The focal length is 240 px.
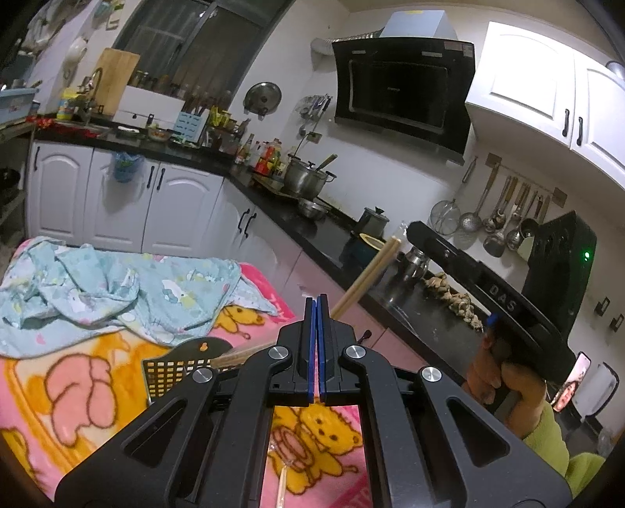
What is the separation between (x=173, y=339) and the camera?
1.262 ft

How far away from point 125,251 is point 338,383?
5.181 feet

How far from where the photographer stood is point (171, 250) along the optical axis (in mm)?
1356

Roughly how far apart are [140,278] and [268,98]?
69.00 inches

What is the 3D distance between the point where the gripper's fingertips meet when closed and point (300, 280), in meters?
0.688

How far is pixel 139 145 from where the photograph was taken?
0.951 meters

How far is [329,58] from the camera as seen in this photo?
5.391 feet

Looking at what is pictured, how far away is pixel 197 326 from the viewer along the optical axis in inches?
17.95

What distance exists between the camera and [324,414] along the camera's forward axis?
15.93 inches

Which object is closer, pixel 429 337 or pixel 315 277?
pixel 429 337

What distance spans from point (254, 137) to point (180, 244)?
3.430ft

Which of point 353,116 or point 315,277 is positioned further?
point 353,116

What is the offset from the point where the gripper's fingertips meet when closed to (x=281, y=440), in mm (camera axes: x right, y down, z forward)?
(-53, 294, 184)

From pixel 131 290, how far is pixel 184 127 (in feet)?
4.991

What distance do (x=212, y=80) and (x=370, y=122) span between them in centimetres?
127.5

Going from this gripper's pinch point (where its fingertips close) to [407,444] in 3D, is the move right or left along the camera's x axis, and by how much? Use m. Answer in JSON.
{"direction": "right", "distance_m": 0.023}

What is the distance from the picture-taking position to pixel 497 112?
56.0 centimetres

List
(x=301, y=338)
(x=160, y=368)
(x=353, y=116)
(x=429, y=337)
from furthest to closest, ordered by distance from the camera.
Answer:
(x=353, y=116)
(x=429, y=337)
(x=160, y=368)
(x=301, y=338)

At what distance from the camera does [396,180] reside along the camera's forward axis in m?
1.188

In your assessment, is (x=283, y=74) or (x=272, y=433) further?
(x=283, y=74)

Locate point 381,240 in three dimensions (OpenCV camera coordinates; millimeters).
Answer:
(357, -42, 1203)

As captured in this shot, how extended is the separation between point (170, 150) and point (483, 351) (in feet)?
5.018

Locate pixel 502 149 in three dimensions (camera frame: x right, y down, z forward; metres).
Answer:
(0.863, -0.451, 0.767)

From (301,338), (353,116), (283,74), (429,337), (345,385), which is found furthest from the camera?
(283,74)

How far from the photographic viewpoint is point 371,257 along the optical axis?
0.776 metres

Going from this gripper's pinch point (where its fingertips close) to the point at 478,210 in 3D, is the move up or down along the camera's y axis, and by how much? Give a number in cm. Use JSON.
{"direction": "up", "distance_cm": 20.5}

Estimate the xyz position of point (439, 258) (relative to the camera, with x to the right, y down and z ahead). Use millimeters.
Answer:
(95, 8, 162)
